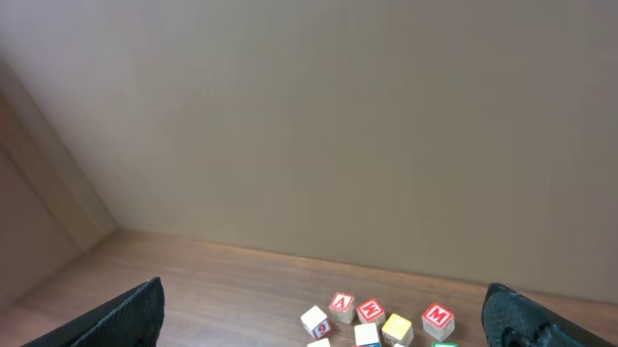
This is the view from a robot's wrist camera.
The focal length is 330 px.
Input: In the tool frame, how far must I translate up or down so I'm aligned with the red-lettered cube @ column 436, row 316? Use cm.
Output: It's 28.1 centimeters down.
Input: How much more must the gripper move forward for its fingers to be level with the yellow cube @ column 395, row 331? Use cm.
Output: Approximately 24.3 centimeters.
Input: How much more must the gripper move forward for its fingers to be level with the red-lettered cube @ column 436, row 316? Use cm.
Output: Approximately 25.3 centimeters.
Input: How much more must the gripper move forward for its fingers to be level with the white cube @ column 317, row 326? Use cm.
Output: Approximately 27.4 centimeters.
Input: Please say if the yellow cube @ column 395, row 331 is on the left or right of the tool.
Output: That's right.
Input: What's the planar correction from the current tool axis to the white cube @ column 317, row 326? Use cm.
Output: The sideways and vertical offset from the gripper's axis to the white cube @ column 317, row 326 is 1.1 centimeters left and 32.3 centimeters down.
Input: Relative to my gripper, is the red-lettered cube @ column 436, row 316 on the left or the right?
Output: That's right.
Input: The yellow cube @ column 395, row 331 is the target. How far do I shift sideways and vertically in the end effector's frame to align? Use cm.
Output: The gripper should go 9.4 centimeters right and 29.6 centimeters down.
